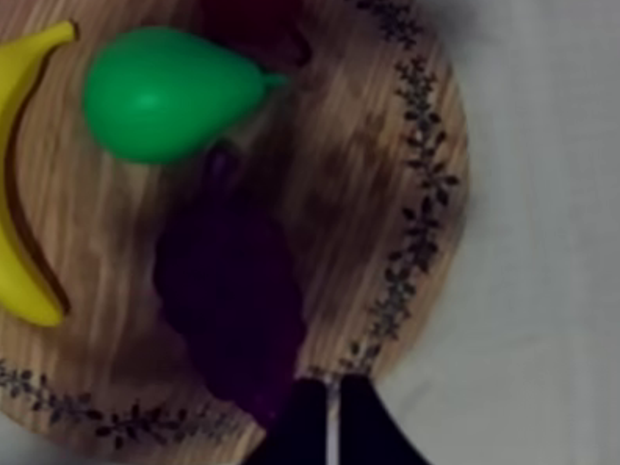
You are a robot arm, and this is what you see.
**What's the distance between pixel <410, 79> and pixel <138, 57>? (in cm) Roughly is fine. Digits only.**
13

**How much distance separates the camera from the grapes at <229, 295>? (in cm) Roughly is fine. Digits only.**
25

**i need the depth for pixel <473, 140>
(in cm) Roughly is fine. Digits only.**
31

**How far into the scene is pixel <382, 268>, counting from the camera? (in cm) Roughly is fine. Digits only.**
30

